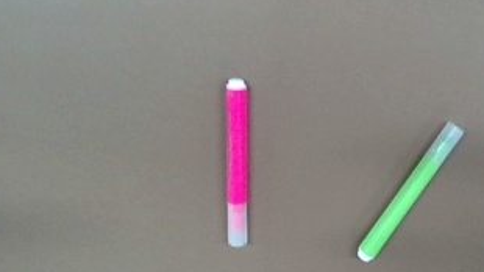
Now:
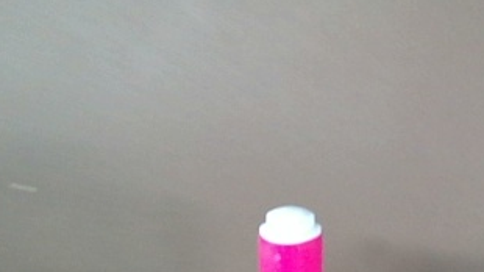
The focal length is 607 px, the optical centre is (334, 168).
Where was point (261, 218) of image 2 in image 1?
[121, 55]
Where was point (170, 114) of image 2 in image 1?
[59, 4]
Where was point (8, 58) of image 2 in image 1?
out of view
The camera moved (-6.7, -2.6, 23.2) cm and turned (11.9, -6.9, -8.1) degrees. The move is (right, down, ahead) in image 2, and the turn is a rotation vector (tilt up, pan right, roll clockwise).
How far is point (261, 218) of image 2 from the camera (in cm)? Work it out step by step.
In image 1: (121, 55)
Lens distortion: small
With the camera's turn undone = (121, 55) rotated by (-11.9, 6.9, 8.1) degrees = (212, 161)
Disparity in y = 161 - 218 = -57 px
Pixels from centre = 161 - 168 = -7 px
Depth = (focal length * move down - pixels from centre * move ahead) / disparity = (607 * (-2.6) - (-7) * 23.2) / (-57) = (-1578.2 - (-162.4)) / (-57) = -1415.8 / (-57) = 24.8 cm
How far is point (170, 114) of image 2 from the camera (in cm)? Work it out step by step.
In image 1: (59, 4)
Lens distortion: small
With the camera's turn undone = (59, 4) rotated by (-11.9, 6.9, 8.1) degrees = (166, 109)
Disparity in y = 109 - 114 = -5 px, too small to triangulate
Estimated depth ~ 24.7 cm
